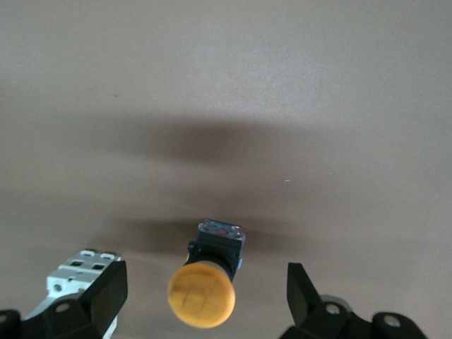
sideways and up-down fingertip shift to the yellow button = left 0.4 centimetres; down 0.5 centimetres
